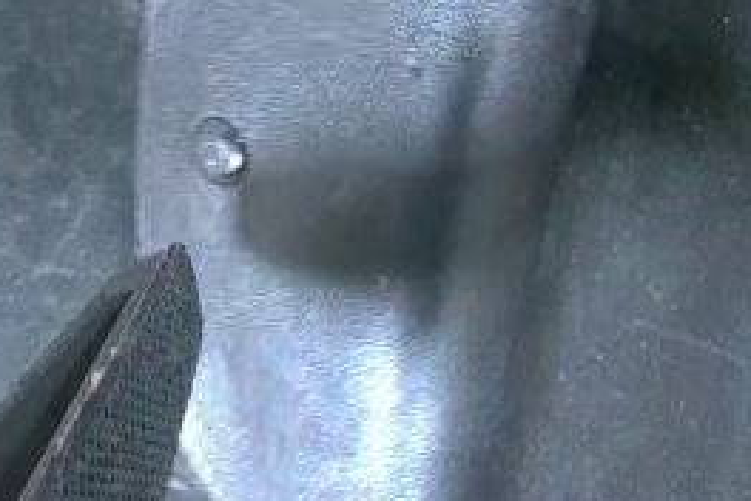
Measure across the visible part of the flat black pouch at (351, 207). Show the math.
Physical span ≈ 6.3 cm
Opposite edges: (134, 180), (532, 230)
Span in pixels = √((532 − 134)² + (230 − 180)²) = 401 px
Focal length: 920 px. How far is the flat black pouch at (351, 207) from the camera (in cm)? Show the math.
Distance from the camera = focal length × physical span / span in pixels = 920 × 6.3 / 401 = 14.5 cm
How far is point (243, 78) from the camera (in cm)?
13.0
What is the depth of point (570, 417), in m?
0.182
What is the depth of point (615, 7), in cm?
15.1
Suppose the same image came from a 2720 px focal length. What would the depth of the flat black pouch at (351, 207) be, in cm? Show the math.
Distance from the camera = focal length × physical span / span in pixels = 2720 × 6.3 / 401 = 42.7 cm
